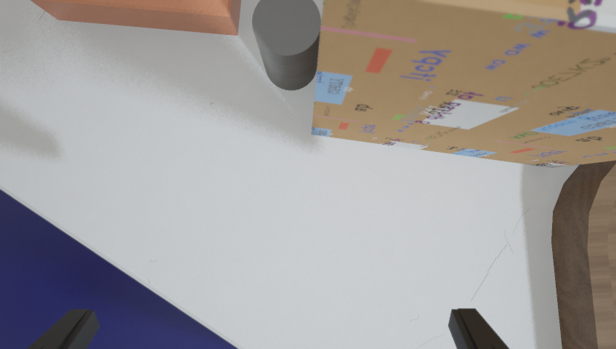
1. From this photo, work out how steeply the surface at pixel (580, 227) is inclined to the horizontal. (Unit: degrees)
90 deg.
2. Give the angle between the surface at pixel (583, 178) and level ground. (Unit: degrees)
90 deg.
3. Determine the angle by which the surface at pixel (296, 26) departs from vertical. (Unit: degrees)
90 deg.
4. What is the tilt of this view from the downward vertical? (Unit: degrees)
3 deg.
